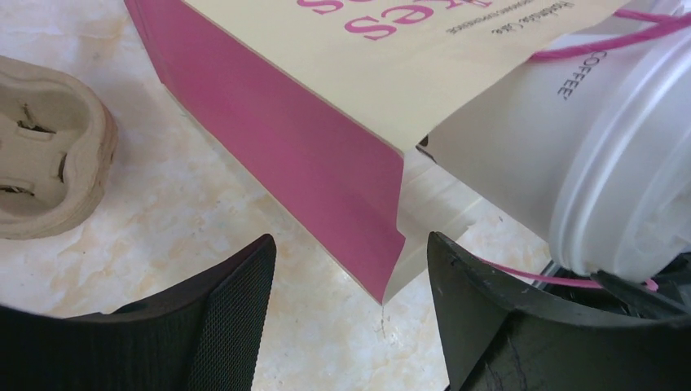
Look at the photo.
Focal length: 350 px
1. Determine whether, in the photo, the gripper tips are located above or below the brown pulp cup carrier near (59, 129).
below
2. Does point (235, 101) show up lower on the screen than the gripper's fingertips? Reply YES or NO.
NO
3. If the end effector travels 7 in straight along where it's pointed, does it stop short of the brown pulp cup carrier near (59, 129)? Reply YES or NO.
NO
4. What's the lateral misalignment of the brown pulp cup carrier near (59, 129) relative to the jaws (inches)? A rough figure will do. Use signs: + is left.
8
